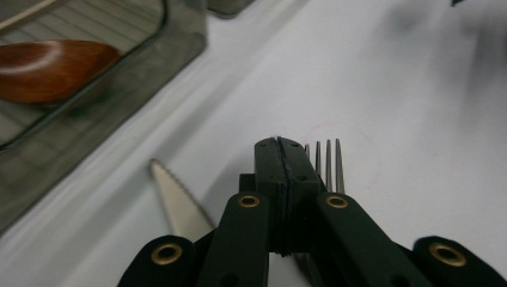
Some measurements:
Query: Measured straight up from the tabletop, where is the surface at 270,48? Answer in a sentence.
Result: Its height is 0.0 inches.
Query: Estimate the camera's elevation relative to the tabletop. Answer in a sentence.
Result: The camera is at 4.4 inches.
